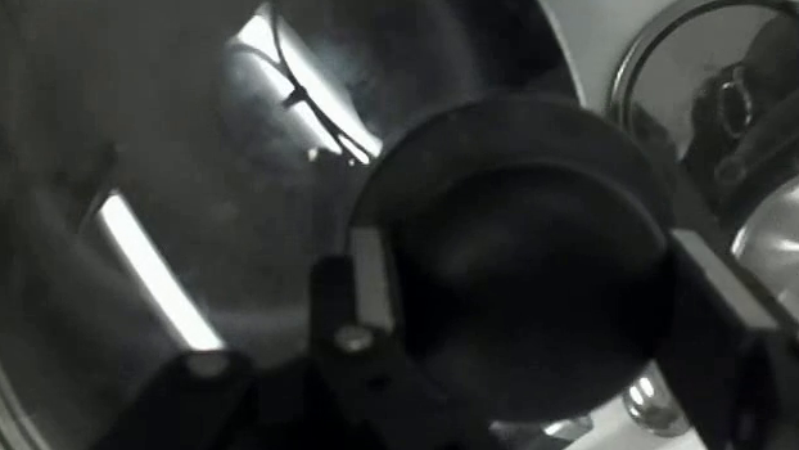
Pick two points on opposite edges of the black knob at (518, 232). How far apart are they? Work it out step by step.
Actual size ≈ 5.6 cm
Edges: (480, 101), (572, 417)
Size in pixels = √((572 − 480)² + (417 − 101)²) = 329 px
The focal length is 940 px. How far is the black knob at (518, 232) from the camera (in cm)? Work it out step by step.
Depth = focal length × actual size / size in pixels = 940 × 5.6 / 329 = 16.0 cm
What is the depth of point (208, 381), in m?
0.114
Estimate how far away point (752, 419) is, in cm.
13.0
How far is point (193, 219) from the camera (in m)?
0.225
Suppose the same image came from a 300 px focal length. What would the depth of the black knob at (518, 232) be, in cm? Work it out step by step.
Depth = focal length × actual size / size in pixels = 300 × 5.6 / 329 = 5.1 cm
